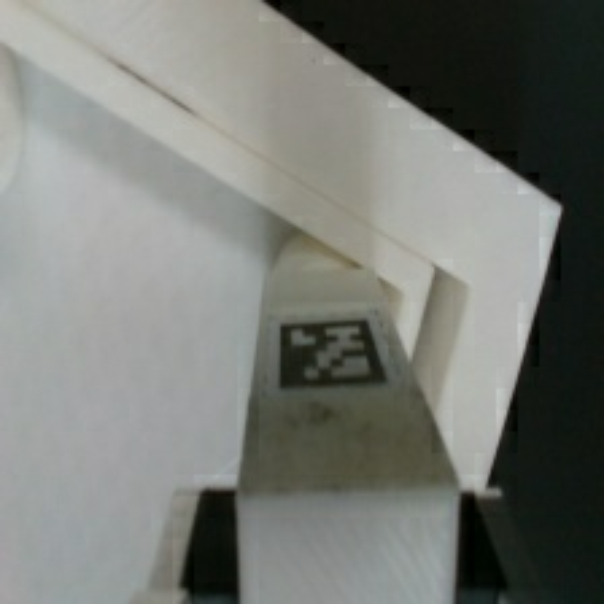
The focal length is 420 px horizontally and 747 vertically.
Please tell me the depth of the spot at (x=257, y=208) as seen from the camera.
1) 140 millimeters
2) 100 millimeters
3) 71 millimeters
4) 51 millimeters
1
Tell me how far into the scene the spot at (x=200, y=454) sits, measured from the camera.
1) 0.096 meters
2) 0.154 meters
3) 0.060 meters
2
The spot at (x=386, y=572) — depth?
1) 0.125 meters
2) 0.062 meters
2
